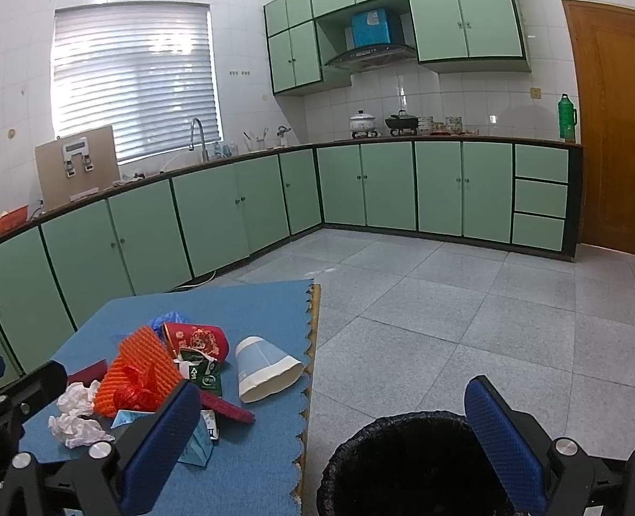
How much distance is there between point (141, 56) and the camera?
1917 mm

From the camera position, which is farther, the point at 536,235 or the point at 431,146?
the point at 431,146

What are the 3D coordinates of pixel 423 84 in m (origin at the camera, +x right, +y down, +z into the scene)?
(0.882, -1.513, 2.417)

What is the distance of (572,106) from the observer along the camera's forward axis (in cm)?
150.2

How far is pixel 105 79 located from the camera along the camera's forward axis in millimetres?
1751

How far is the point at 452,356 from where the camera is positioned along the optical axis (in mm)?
1111

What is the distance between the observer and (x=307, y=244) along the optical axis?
8.500 ft

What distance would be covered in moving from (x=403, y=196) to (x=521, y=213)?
2.924 feet

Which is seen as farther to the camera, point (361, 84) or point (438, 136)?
point (361, 84)

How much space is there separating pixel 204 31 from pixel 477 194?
2642 millimetres

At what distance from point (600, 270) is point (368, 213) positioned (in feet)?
6.053

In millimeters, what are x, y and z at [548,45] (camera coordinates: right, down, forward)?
(1694, -1674, 1605)

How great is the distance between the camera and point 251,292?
0.665m

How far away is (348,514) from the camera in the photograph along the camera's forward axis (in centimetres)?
44.2

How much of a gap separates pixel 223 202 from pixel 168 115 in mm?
937

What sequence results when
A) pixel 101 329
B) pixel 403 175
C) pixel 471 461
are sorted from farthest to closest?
pixel 403 175
pixel 101 329
pixel 471 461

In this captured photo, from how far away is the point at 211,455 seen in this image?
287mm
